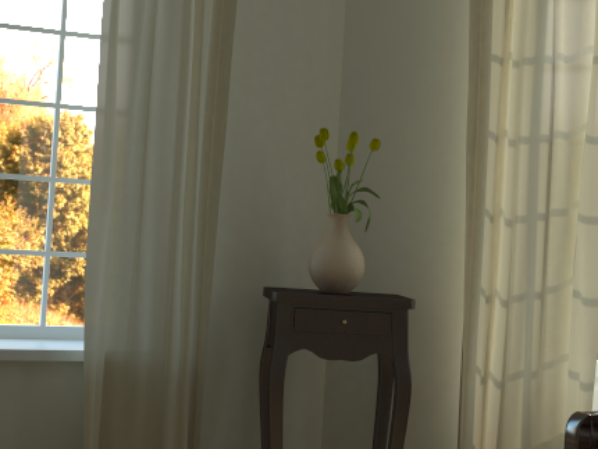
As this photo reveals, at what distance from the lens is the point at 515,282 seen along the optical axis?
459 cm

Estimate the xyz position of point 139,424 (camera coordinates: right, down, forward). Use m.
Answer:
(-0.57, 0.72, 4.47)

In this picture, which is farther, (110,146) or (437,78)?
(437,78)

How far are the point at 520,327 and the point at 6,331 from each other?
6.32 feet

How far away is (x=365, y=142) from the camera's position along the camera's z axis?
4966 mm

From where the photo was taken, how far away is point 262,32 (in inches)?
190

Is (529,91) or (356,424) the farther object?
(356,424)

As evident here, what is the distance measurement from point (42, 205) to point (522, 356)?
1.89 m

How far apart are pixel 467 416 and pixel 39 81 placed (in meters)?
2.07

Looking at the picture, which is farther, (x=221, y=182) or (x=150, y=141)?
(x=221, y=182)

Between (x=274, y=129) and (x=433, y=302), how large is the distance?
0.91m

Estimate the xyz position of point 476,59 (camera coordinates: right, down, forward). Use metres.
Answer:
(0.66, -0.62, 4.67)

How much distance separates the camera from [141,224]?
14.5ft

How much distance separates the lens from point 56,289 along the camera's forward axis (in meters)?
4.79

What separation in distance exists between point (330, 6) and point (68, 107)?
3.71 feet

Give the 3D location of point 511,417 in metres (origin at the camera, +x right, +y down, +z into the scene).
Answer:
(0.77, 0.70, 4.61)

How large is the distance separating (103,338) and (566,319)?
1697 mm

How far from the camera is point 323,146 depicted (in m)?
4.97

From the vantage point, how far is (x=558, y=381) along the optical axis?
15.3 ft

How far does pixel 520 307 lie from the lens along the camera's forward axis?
15.1 ft

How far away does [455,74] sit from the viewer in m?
4.86
